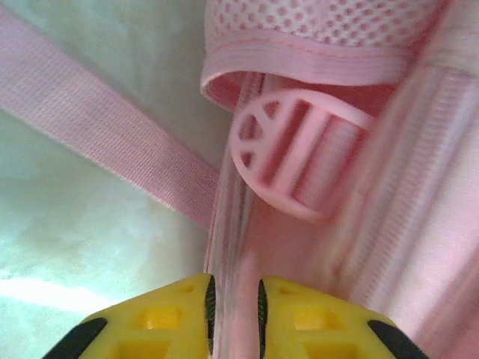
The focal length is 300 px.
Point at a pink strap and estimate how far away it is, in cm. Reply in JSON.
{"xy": [47, 90], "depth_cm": 9.9}
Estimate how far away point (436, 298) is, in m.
0.066
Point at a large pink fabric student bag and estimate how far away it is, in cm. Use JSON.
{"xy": [310, 166], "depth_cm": 7.8}
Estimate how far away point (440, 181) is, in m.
0.060
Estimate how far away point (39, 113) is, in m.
0.099
